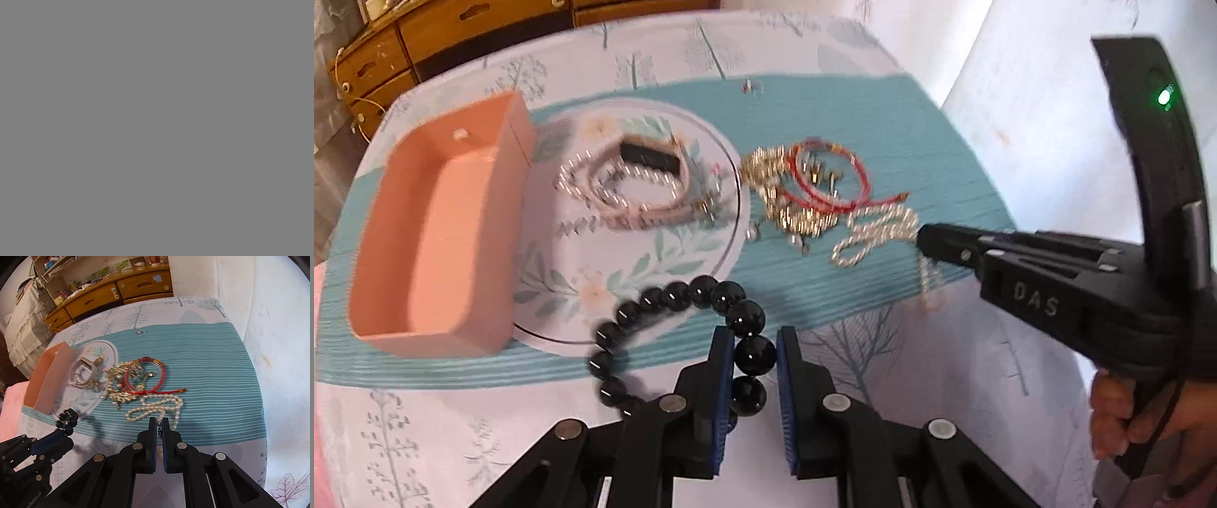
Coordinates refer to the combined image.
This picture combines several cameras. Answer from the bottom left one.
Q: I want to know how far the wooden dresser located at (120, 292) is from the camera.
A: 63.1 centimetres.
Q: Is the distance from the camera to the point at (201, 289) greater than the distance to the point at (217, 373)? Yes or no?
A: Yes.
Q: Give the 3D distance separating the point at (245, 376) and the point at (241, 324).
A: 9.1 centimetres.
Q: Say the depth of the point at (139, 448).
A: 7.1 centimetres.
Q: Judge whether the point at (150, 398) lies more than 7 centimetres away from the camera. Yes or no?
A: Yes.
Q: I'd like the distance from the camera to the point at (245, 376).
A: 15.3 centimetres.
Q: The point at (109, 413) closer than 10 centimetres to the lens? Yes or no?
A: No.
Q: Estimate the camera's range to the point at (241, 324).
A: 15.7 centimetres.
